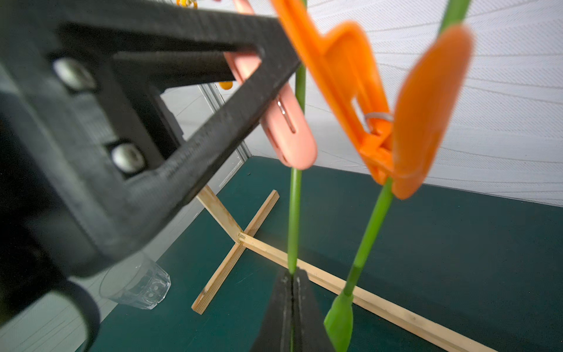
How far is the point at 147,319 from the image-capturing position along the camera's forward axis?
391 mm

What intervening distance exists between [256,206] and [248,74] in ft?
1.571

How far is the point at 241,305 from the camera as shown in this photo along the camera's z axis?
0.355m

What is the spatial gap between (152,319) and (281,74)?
51.4cm

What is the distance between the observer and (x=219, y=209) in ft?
1.171

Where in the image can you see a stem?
(294, 213)

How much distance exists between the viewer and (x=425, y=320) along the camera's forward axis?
236 millimetres

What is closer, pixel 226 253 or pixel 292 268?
pixel 292 268

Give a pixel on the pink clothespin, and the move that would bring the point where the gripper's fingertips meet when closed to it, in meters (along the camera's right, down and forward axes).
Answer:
[286, 134], offset (-0.001, -0.063, -0.024)

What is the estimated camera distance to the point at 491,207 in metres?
0.349

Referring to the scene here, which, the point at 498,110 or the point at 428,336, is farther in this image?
the point at 498,110

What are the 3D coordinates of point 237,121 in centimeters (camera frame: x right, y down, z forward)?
(-1.6, -1.4, 6.1)

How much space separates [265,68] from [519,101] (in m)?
0.409

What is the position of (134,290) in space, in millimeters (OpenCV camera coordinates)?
(-282, 206, 364)

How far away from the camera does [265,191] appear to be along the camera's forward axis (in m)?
0.561

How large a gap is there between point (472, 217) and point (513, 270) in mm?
87

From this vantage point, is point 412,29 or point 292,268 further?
point 412,29

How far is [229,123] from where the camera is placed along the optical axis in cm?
6.0

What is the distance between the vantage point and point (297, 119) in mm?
73
